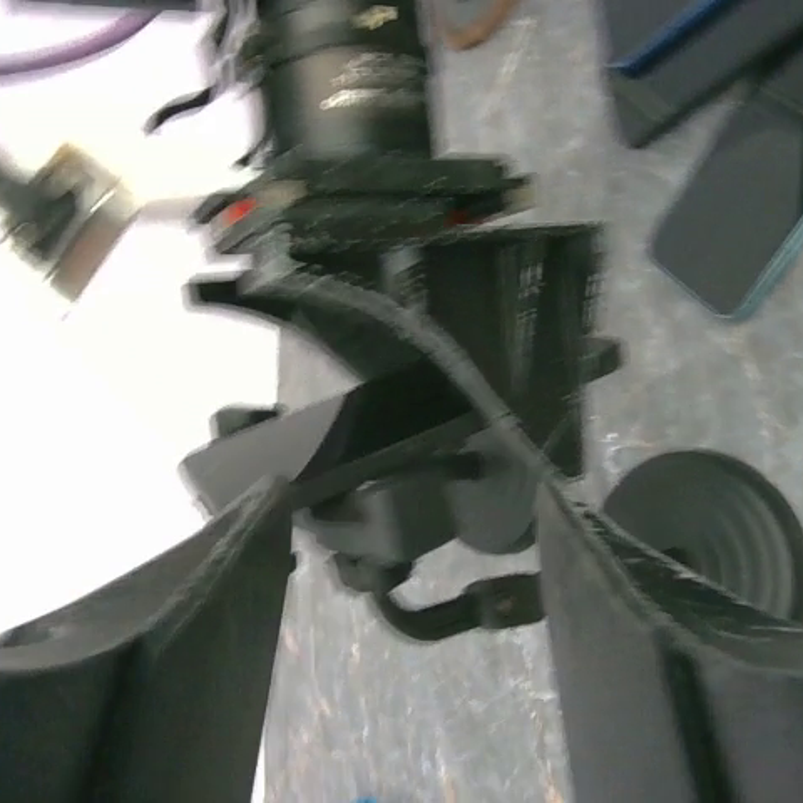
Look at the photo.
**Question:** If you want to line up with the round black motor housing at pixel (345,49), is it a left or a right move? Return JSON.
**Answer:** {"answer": "left"}

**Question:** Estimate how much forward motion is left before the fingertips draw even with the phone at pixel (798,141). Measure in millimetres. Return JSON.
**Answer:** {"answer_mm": 215}

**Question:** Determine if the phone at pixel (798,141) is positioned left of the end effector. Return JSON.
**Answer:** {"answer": false}

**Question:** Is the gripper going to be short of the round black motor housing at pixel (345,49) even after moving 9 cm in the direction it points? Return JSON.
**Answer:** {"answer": true}

